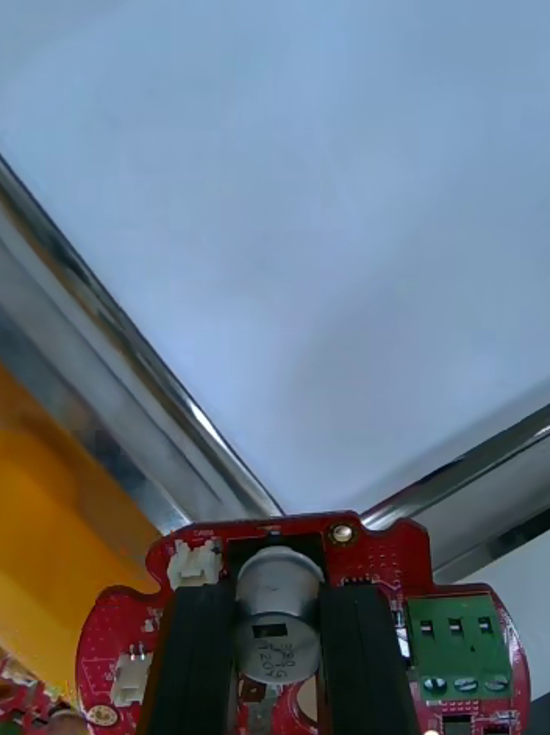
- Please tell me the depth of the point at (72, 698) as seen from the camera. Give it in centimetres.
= 17.1
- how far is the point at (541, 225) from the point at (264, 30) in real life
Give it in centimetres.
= 10.8
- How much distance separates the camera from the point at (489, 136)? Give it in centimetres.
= 18.2
